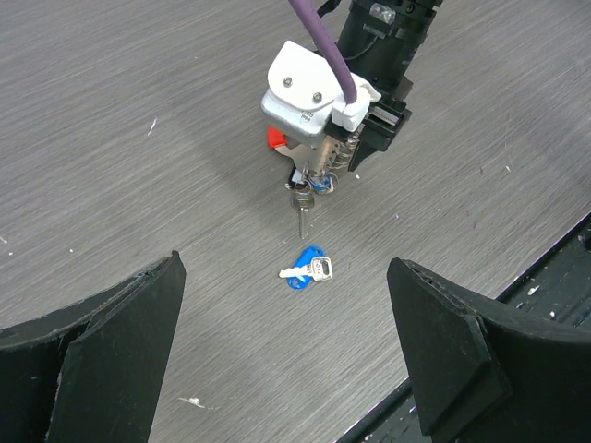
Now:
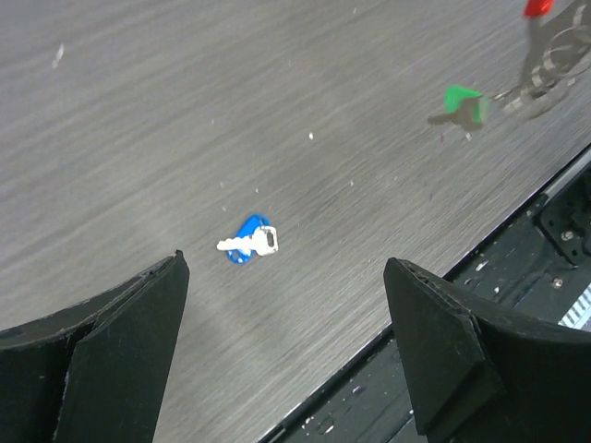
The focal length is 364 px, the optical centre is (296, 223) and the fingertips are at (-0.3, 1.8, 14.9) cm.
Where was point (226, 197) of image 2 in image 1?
[286, 232]
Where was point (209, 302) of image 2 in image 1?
[273, 324]
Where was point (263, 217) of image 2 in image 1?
[319, 248]
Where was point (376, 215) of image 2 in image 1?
[422, 244]
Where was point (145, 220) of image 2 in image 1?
[218, 253]
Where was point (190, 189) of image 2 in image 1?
[255, 226]
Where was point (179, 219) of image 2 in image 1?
[247, 251]
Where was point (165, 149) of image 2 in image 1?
[234, 194]
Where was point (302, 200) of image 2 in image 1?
[352, 233]
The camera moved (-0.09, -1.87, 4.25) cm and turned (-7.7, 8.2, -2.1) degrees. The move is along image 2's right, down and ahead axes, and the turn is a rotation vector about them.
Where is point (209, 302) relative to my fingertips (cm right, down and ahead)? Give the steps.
In image 1: (273, 324)
Lens distortion: small
With the camera's turn undone = (273, 324) rotated by (7.7, -8.2, 2.1) degrees = (218, 272)
Disparity in y = 272 − 302 = -30 px
Pixels from centre = 272 − 223 = 49 px
Depth = (focal length × move down − pixels from centre × move ahead) / disparity = (364 × (-1.87) − 49 × 4.25) / (-30) = (-680.68 − 208.25) / (-30) = -888.93 / (-30) = 29.6 cm
Right of the camera = (x − centre x) × depth / focal length = (209 − 296) × 29.6 / 364 = -7.1 cm
Down from the camera = (y − centre y) × depth / focal length = (302 − 223) × 29.6 / 364 = 6.4 cm
Offset = (right, down, depth) − fingertips = (-7.1, 6.4, 29.6) − (-0.3, 1.8, 14.9) = (-6.8, 4.6, 14.7) cm
Between the fingers? no
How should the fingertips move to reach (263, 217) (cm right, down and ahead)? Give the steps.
In image 1: (319, 248)
Lens distortion: small
With the camera's turn undone = (319, 248) rotated by (7.7, -8.2, 2.1) degrees = (267, 199)
Disparity in y = 199 − 217 = -18 px
Pixels from centre = 199 − 223 = -24 px
Depth = (focal length × move down − pixels from centre × move ahead) / disparity = (364 × (-1.87) − (-24) × 4.25) / (-18) = (-680.68 − (-102)) / (-18) = -578.68 / (-18) = 32.1 cm
Right of the camera = (x − centre x) × depth / focal length = (263 − 296) × 32.1 / 364 = -2.9 cm
Down from the camera = (y − centre y) × depth / focal length = (217 − 223) × 32.1 / 364 = -0.5 cm
Offset = (right, down, depth) − fingertips = (-2.9, -0.5, 32.1) − (-0.3, 1.8, 14.9) = (-2.6, -2.3, 17.2) cm
Between the fingers? no
